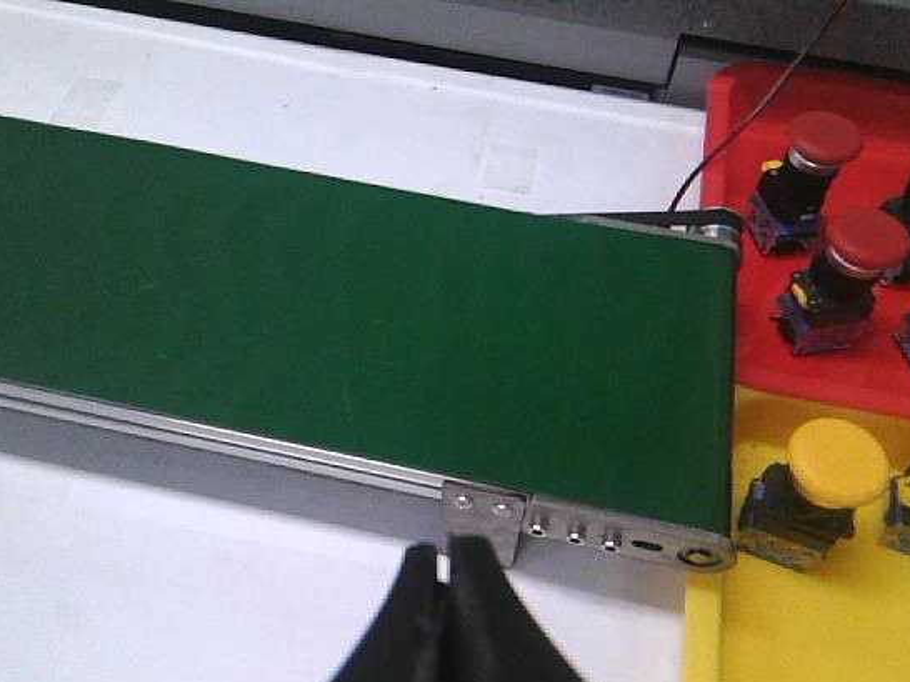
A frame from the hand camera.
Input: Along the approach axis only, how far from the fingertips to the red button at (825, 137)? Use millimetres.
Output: 342
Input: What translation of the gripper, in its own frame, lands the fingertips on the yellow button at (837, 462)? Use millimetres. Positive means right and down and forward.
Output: 147, 69, 188
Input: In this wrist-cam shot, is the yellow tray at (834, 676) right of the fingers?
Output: yes
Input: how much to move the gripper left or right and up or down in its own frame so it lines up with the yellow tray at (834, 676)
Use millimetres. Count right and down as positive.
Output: 160, 166
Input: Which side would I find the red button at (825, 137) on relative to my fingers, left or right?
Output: right
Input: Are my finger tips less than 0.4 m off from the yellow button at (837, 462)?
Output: yes
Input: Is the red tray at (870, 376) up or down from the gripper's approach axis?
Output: down
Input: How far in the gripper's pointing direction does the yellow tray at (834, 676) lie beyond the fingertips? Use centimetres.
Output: 18.5
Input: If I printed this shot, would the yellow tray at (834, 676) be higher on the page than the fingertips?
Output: no
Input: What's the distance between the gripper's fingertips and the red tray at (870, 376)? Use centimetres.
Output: 38.6
